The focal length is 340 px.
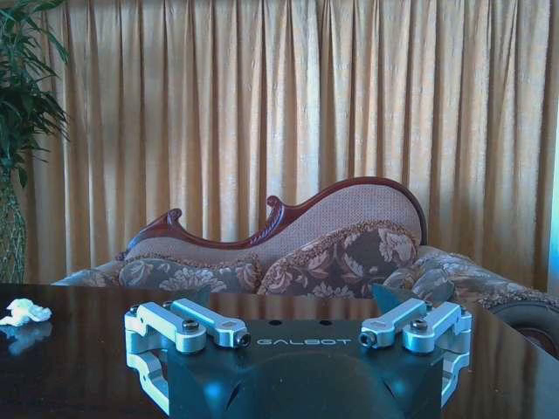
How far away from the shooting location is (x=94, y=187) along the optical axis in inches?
99.14

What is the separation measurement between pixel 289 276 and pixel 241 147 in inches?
46.01

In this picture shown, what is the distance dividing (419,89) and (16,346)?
8.119ft

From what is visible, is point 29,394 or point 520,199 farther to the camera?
point 520,199

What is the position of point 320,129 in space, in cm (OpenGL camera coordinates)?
(30.5, 55.1, -230.3)

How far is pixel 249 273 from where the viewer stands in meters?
1.67

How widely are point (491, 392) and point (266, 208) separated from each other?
2.03 metres

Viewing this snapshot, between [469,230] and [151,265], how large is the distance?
203.3 cm

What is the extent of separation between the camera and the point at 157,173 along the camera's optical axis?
248.9 centimetres

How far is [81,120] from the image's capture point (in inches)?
98.20

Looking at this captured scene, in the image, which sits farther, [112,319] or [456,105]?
[456,105]

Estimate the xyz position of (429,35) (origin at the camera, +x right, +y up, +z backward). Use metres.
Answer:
(1.025, 1.176, -2.261)

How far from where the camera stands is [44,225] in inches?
101.40

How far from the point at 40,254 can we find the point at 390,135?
2.74 metres

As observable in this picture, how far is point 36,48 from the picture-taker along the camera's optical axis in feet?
7.88

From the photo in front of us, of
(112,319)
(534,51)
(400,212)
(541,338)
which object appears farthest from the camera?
(534,51)

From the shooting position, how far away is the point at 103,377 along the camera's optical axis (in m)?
0.39

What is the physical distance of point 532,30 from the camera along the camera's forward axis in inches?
86.81

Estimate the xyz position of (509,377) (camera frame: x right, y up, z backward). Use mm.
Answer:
(279, -199, -403)

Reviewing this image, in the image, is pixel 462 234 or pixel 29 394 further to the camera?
pixel 462 234

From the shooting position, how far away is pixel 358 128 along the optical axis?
7.747 feet

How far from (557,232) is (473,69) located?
116.8 centimetres

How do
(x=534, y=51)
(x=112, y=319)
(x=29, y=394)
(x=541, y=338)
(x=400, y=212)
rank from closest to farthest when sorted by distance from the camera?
(x=29, y=394), (x=112, y=319), (x=541, y=338), (x=400, y=212), (x=534, y=51)
